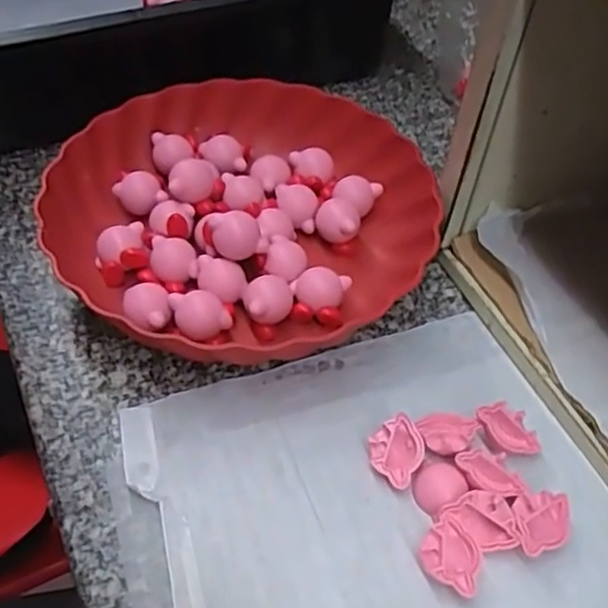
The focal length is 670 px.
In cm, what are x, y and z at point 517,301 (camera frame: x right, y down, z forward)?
(12.9, 0.1, 41.6)

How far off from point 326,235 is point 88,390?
0.18m

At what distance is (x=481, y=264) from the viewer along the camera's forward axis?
43.6 cm

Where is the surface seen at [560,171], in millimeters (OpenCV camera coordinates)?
(157, -79, 429)

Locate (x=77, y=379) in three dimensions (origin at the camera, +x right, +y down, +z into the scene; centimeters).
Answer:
(-13.4, 4.6, 38.6)

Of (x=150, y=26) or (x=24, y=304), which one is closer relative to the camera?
(x=24, y=304)

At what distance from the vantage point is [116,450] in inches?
13.93

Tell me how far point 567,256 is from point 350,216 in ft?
0.47

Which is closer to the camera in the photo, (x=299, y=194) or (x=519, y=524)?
(x=519, y=524)

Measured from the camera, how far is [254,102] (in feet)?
1.67

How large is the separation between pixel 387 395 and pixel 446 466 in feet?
0.20

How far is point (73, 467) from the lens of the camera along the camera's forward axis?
0.35 meters

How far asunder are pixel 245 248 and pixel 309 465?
0.14 metres

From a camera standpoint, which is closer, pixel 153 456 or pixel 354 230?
pixel 153 456

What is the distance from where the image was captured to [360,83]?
612 mm

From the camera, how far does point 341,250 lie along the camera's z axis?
18.16 inches

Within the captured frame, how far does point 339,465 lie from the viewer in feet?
1.16

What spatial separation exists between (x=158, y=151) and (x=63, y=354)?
17.7 centimetres

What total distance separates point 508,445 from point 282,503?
0.12 metres

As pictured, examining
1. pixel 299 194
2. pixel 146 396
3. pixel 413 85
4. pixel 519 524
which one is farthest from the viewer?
pixel 413 85

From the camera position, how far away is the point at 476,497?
328 mm

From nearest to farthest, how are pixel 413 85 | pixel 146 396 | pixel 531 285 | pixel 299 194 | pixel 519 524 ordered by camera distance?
pixel 519 524, pixel 146 396, pixel 531 285, pixel 299 194, pixel 413 85

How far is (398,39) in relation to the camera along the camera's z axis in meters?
0.67
